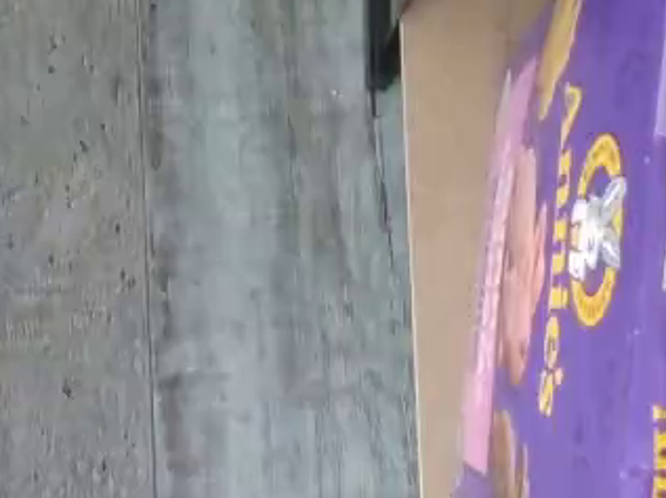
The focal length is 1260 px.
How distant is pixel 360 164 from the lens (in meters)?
0.47

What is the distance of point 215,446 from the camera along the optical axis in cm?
45.6

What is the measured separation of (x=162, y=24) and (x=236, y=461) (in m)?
0.16

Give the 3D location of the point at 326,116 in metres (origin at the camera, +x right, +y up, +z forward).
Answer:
(-0.002, 0.049, 0.470)

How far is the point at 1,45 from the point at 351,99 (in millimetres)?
132

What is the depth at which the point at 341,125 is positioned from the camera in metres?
0.47

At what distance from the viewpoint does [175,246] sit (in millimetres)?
462

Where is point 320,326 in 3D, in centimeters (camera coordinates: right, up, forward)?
(-0.5, -2.8, 46.2)

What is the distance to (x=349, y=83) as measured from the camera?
47.2cm

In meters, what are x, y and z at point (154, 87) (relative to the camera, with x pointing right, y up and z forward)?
(-0.066, 0.060, 0.468)

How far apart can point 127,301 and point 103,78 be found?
0.08 m

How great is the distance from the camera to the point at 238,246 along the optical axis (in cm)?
46.3

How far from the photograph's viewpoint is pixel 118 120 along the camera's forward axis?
1.528 feet

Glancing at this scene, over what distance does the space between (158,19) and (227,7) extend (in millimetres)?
26

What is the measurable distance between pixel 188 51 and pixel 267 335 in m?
0.11

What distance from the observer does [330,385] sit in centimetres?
46.0

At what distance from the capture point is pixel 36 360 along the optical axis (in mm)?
456

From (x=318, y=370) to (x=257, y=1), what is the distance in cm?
14.0
